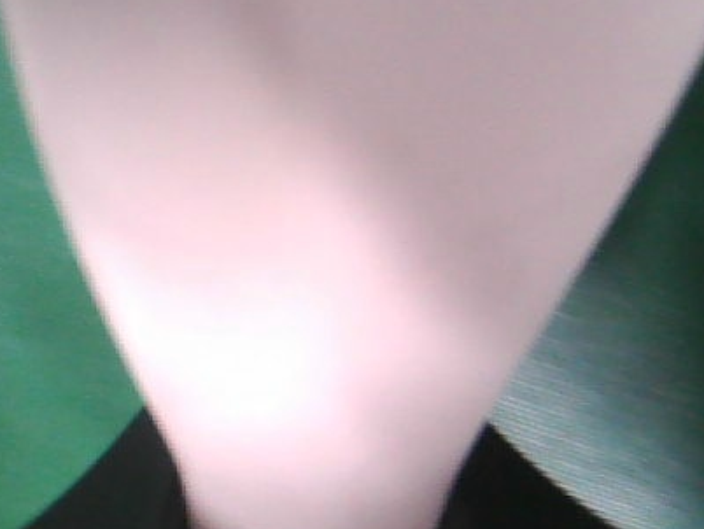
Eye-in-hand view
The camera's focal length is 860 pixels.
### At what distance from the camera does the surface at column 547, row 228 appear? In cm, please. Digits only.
10.3

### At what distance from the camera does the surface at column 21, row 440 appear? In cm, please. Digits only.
17.8

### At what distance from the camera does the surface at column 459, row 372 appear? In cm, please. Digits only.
8.7

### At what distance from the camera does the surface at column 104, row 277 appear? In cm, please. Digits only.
8.8

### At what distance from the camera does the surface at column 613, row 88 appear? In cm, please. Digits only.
9.8

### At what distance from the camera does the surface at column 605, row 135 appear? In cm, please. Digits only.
10.6

